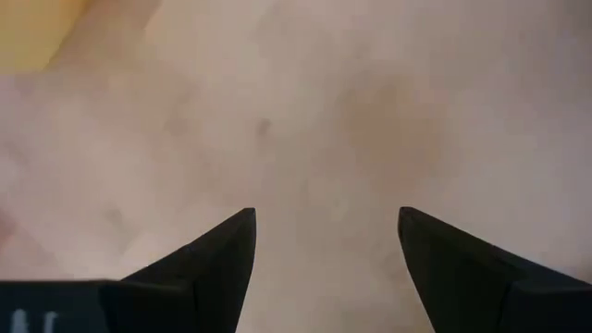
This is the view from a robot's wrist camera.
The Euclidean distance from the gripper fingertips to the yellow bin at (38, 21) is 18.2 centimeters.
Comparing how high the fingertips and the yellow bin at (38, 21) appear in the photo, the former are lower.
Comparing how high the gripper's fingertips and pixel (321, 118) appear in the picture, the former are lower.
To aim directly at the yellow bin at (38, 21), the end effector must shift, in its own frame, up.
